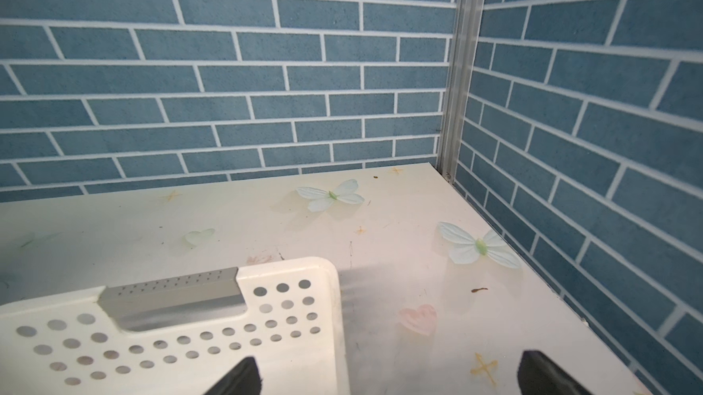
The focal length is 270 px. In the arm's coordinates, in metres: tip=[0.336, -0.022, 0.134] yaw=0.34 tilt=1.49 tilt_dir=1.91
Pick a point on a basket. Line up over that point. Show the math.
Basket: pixel (96, 380)
Spot straight below the gripper: below the image
Error right in the image ≈ -0.209 m
Error up in the image ≈ 0.051 m
Image right, in the arm's axes = (cos(yaw), sin(yaw)) = (cos(0.34), sin(0.34)) = (0.943, 0.333)
Image up, in the arm's axes = (-sin(yaw), cos(yaw)) = (-0.333, 0.943)
Move = error right × image right + error up × image up = -0.209 × (0.943, 0.333) + 0.051 × (-0.333, 0.943) = (-0.214, -0.022) m
New position = tip + move = (0.336, -0.022) + (-0.214, -0.022) = (0.122, -0.044) m
Distance to move = √((-0.214)² + (-0.022)²) = 0.215 m
Lined up before the move (within 0.02 m)? 0.215 ≥ 0.02, so no
